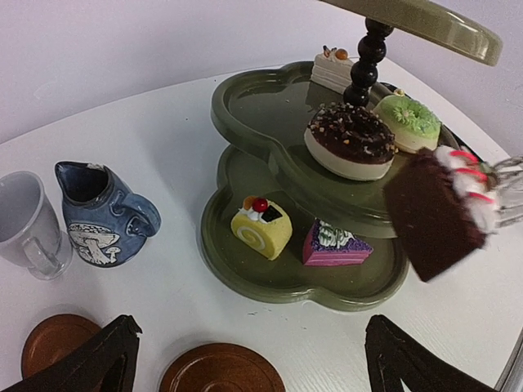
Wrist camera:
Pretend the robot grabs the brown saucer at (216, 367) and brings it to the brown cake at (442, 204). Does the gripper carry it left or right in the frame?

right

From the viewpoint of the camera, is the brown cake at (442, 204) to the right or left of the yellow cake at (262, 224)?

right

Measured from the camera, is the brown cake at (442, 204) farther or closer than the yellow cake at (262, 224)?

closer

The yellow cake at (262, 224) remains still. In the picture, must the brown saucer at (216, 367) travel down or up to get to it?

up

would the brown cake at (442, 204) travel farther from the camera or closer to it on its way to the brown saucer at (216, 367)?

farther

